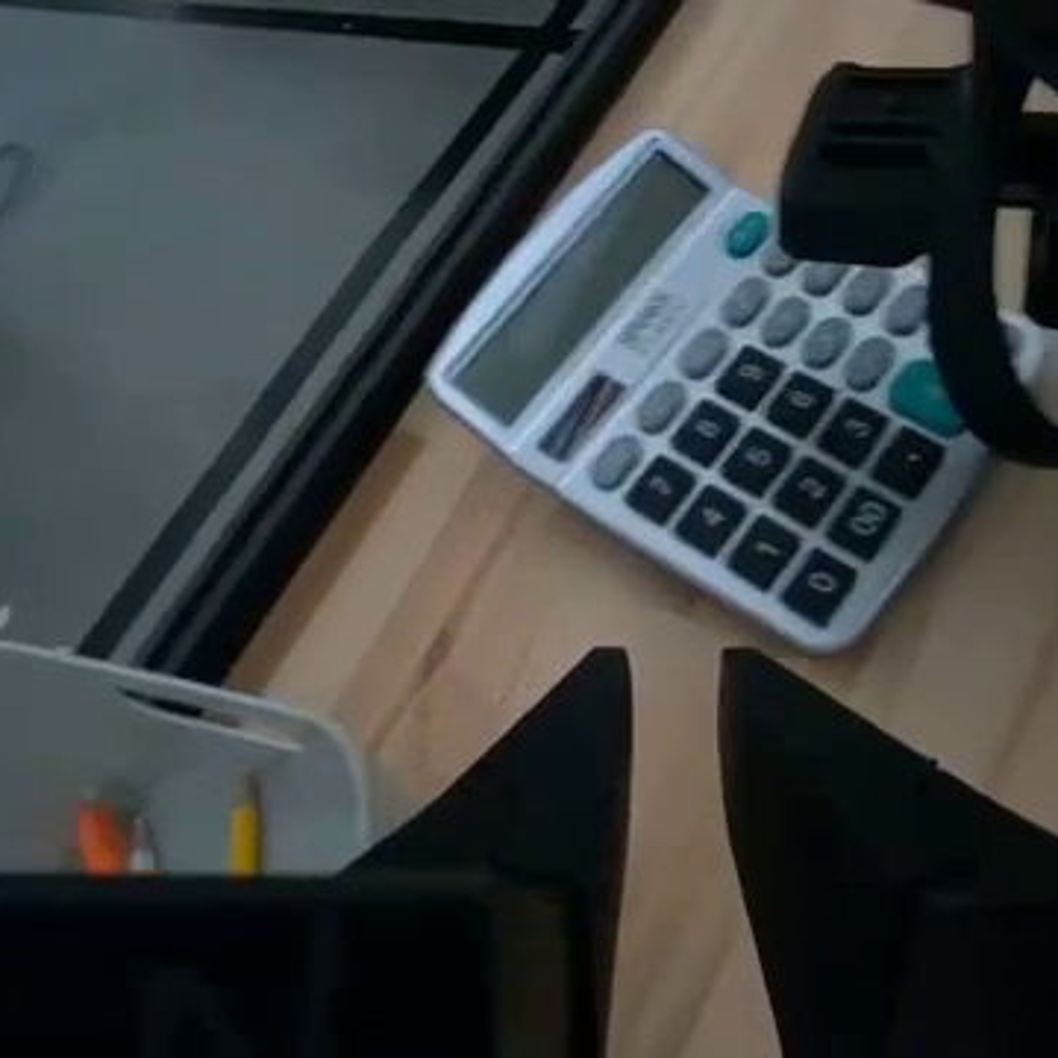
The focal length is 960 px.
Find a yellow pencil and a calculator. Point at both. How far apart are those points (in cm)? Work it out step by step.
Yellow pencil: at (248, 821), depth ≈ 26.7 cm
Calculator: at (692, 371), depth ≈ 27.9 cm
Difference across the image ≈ 18.0 cm
Depth difference = 27.9 − 26.7 = 1.2 cm
Total distance = √(difference across the image² + depth difference²) = √(18.0² + 1.2²) = 18.0 cm
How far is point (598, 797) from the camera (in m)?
0.070
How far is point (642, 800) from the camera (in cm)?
24.9
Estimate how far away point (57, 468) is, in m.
1.783
